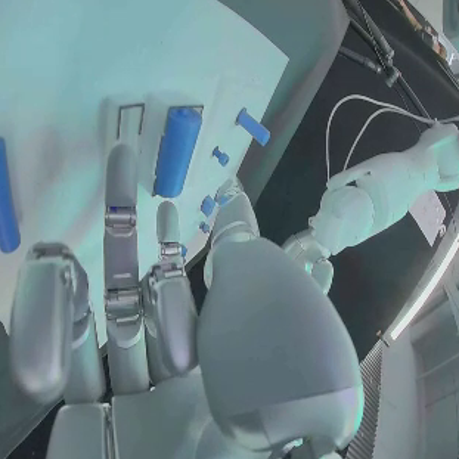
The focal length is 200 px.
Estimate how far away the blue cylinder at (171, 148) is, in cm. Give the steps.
Real size ~ 2.4 cm
Opposite edges: (160, 146), (192, 154)
Size in the image = sqrt((192 - 160)**2 + (154 - 146)**2) = 33 px
Depth = focal length * real size / size in the image = 200 * 2.4 / 33 = 14.5 cm
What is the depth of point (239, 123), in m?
0.222
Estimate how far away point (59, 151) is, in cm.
8.5
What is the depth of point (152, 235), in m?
0.236
